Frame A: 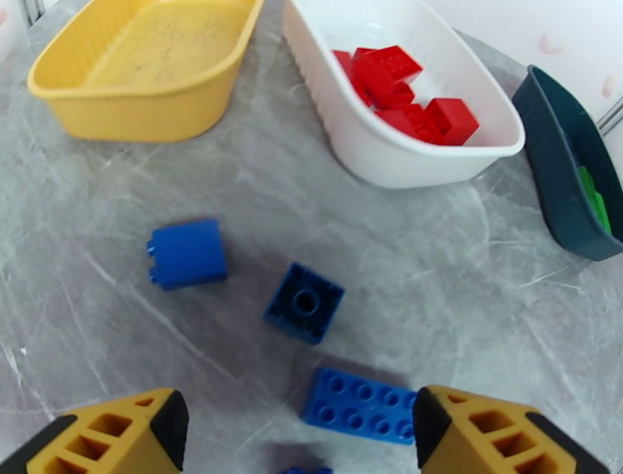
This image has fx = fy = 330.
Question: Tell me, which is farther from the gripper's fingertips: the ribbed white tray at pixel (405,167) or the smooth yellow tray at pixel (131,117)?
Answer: the smooth yellow tray

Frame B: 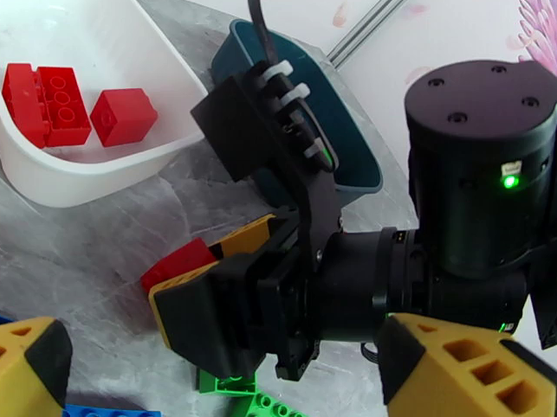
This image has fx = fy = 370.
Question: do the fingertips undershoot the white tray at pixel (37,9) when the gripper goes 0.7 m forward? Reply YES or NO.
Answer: NO

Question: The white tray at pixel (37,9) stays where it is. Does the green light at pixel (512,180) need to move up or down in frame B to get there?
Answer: up

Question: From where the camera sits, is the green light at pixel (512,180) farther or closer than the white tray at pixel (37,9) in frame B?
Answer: closer

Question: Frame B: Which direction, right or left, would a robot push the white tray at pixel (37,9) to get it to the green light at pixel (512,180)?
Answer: right

